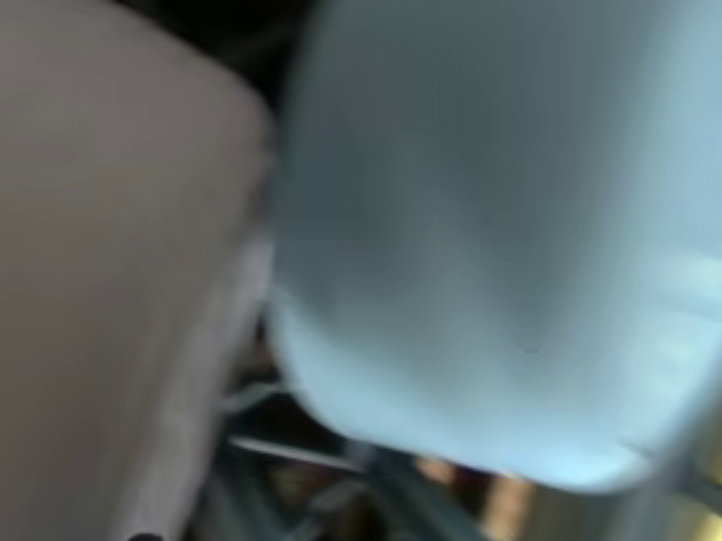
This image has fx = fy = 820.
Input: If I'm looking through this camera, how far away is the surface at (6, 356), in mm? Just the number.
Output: 88
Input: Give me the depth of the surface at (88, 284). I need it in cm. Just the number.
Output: 9.4
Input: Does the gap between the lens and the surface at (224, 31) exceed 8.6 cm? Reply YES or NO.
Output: YES
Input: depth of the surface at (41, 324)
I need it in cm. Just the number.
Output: 9.0
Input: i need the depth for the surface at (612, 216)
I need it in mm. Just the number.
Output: 127
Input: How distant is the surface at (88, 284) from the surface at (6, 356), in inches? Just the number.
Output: 0.5
